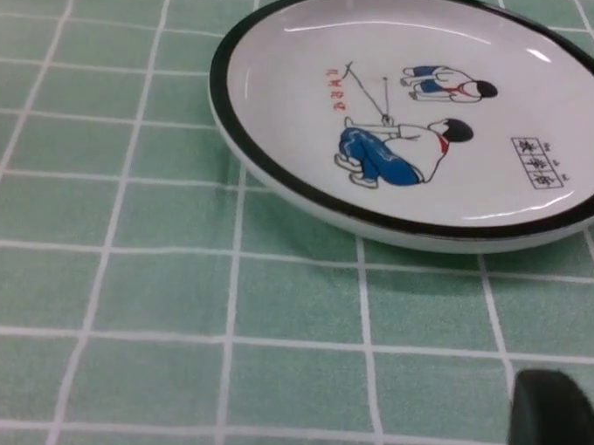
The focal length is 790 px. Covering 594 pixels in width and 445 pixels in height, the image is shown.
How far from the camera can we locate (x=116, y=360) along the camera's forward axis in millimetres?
265

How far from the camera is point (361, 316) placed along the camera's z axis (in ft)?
0.944

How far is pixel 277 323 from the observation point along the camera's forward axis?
28.2 cm

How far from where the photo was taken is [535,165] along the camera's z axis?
352 mm

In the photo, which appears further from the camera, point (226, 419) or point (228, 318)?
point (228, 318)

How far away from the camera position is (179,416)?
25.1cm

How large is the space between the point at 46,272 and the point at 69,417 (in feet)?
0.206

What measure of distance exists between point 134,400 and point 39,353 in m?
0.037

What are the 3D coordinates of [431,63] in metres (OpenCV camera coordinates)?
(0.069, -0.082, 0.405)

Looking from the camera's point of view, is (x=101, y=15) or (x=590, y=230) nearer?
(x=590, y=230)

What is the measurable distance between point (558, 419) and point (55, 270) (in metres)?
0.230

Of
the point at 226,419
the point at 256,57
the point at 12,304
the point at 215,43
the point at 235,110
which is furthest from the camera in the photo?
the point at 215,43

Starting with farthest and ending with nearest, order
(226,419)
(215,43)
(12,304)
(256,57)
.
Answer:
(215,43)
(256,57)
(12,304)
(226,419)

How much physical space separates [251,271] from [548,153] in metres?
0.154

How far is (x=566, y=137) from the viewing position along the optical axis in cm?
36.5

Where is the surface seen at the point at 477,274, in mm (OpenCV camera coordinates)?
(71, 21, 309)

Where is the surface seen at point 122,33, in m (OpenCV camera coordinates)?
(-0.088, -0.096, 0.409)

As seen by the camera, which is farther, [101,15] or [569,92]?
[101,15]

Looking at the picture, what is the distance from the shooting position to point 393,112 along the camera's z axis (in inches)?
14.67

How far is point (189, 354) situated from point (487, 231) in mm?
118

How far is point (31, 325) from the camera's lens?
0.273m

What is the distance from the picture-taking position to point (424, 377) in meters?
0.270

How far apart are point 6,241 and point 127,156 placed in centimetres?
6.4
